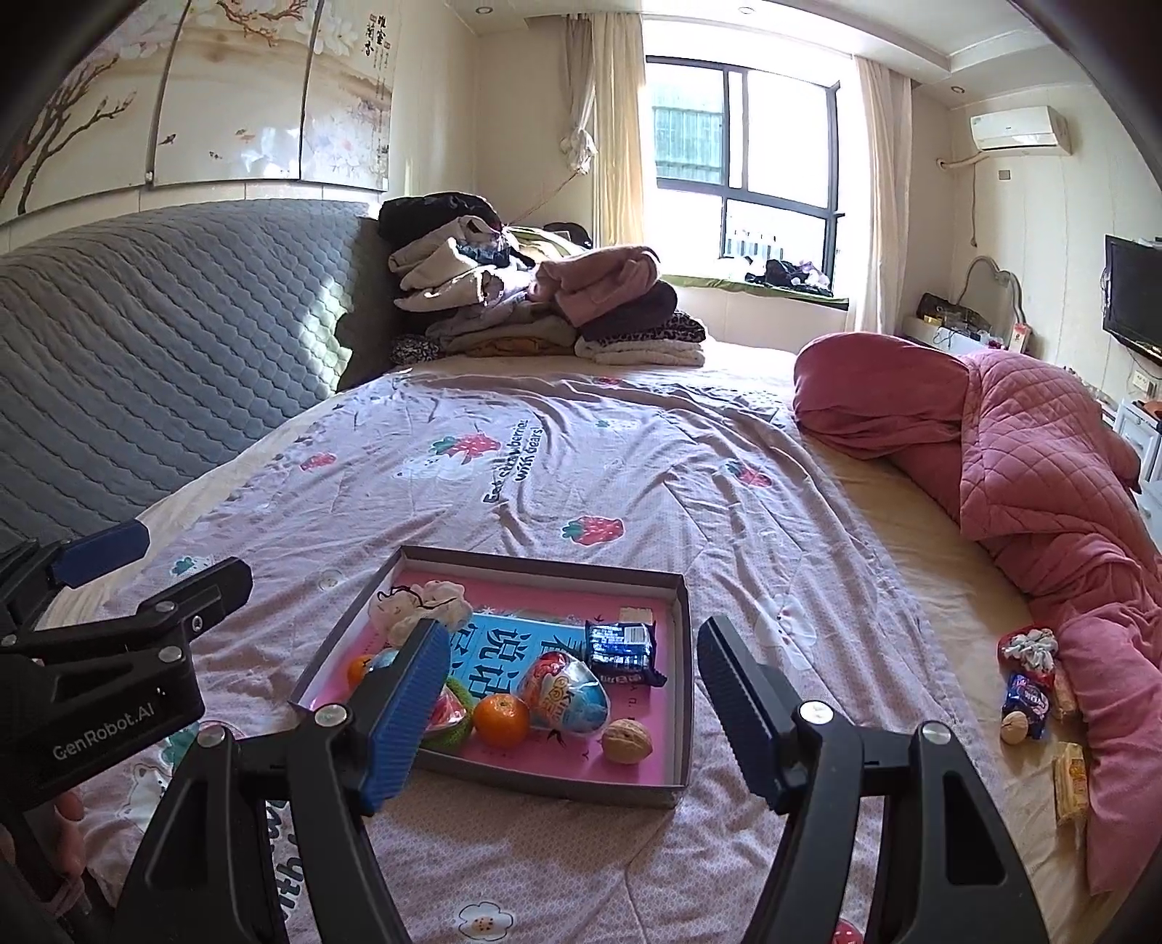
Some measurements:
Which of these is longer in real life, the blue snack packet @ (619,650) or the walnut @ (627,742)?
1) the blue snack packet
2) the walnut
1

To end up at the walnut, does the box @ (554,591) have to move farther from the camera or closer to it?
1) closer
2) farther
1

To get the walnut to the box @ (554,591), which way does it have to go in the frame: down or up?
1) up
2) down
1

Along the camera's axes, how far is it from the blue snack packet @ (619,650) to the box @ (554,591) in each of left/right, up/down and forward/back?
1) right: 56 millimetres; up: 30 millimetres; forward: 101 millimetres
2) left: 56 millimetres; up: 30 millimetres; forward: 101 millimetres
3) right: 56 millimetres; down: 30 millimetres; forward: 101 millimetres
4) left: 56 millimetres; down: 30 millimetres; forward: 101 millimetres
2

